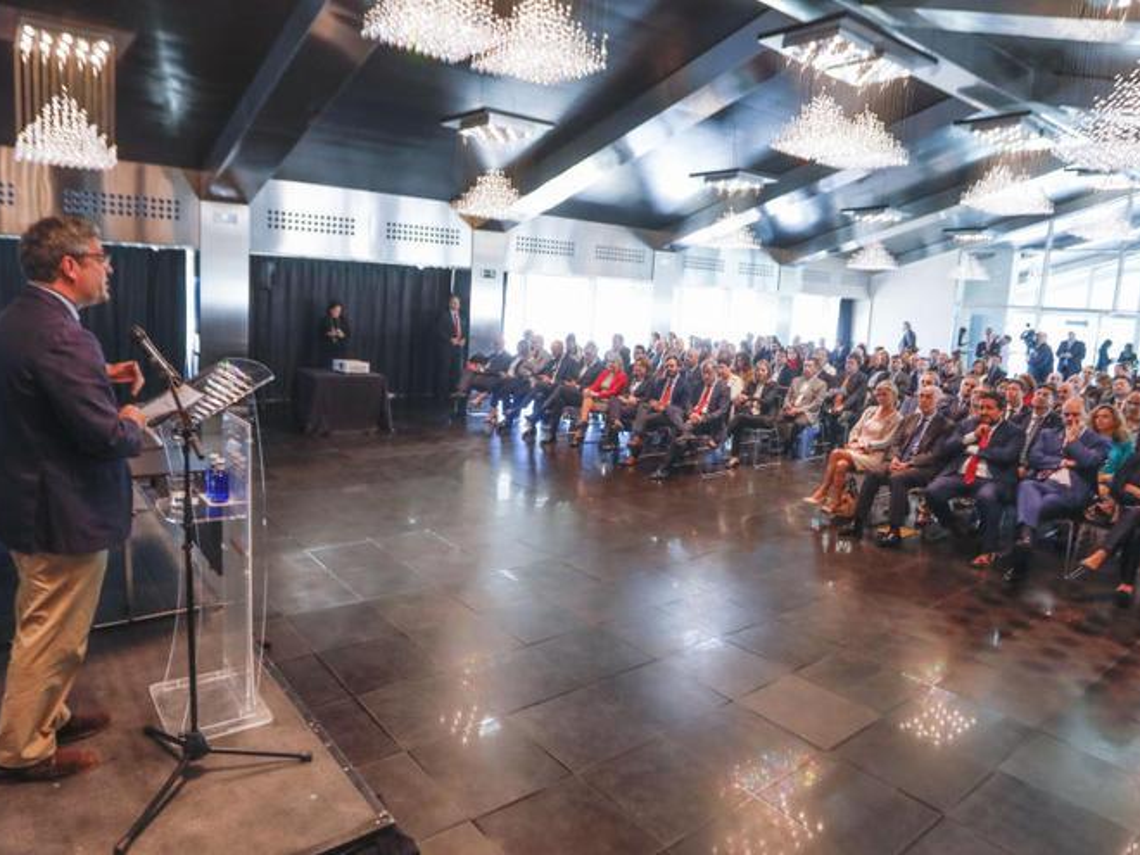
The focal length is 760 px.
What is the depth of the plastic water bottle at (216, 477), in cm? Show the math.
Edges: (216, 455), (216, 505)
Real span parallel to the image plane ≈ 17.7 cm
Span in the image = 505 − 455 = 50 px
Distance = focal length × real span / span in the image = 760 × 17.7 / 50 = 269.0 cm
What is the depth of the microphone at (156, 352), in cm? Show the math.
Edges: (132, 326), (181, 383)
Real span parallel to the image plane ≈ 21.1 cm
Span in the image = √((181 − 132)² + (383 − 326)²) = 75 px
Distance = focal length × real span / span in the image = 760 × 21.1 / 75 = 213.8 cm
